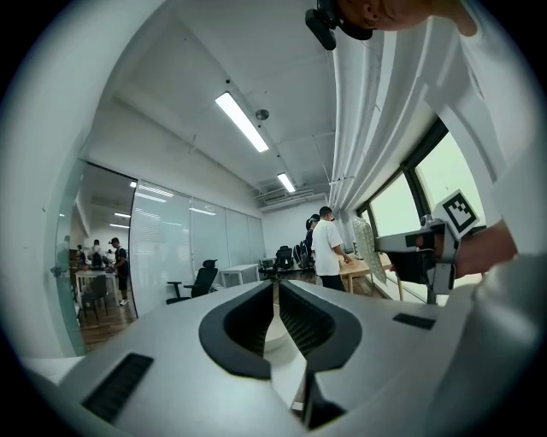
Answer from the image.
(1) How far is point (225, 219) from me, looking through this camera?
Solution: Around 3.48 metres
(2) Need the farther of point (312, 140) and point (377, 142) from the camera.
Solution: Point (312, 140)
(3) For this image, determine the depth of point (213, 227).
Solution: Around 3.01 metres
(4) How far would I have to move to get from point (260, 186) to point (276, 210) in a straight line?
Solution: Around 1.27 metres
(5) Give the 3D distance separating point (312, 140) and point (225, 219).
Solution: Around 3.06 metres
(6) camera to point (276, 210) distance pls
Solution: Around 5.45 metres
